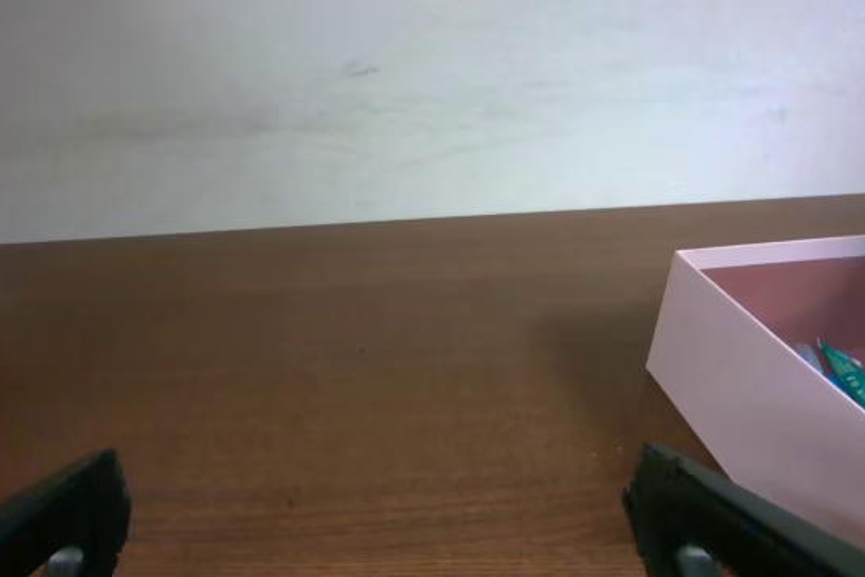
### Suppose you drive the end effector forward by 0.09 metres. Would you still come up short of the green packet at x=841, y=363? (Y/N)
Y

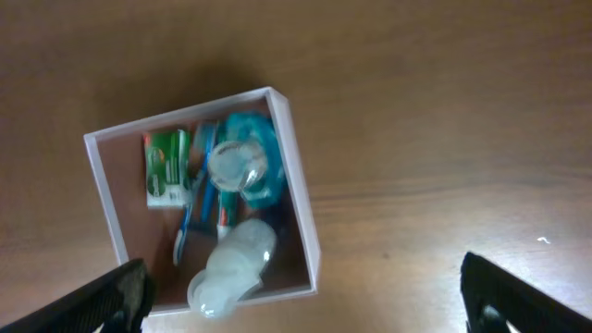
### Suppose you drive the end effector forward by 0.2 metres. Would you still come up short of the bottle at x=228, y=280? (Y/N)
N

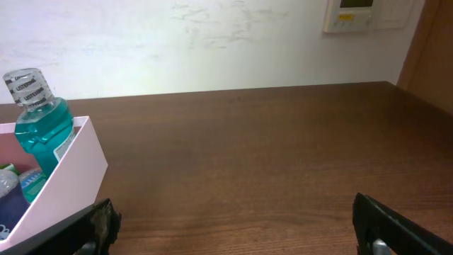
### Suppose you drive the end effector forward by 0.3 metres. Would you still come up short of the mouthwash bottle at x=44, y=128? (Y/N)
N

